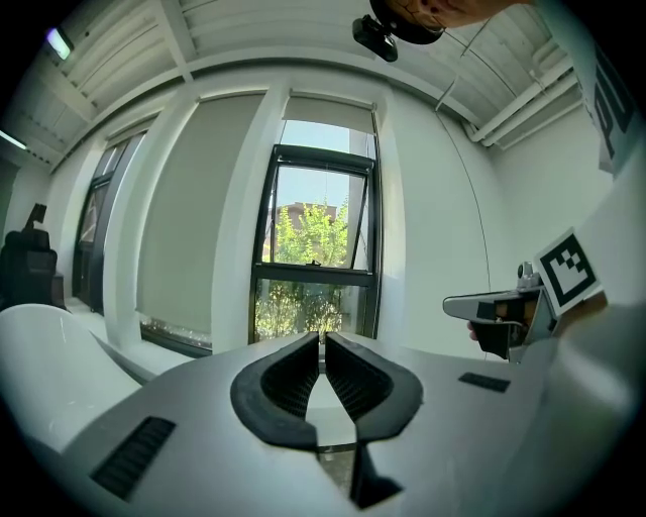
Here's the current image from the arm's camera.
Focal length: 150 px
The image puts the point at column 399, row 341 at a depth of 66 cm.
The point at column 247, row 245 appears at a camera distance of 73 cm.
A straight line from the point at column 312, row 257 to the point at column 243, row 223 would be 56 cm long.
The camera is separated from the point at column 243, row 223 by 65 cm.
From the lens, the point at column 337, row 254 is about 113 cm away.
The range from the camera to the point at column 350, row 282 is 92 cm.
Relative to the camera, the point at column 312, row 257 sits at a depth of 111 cm.
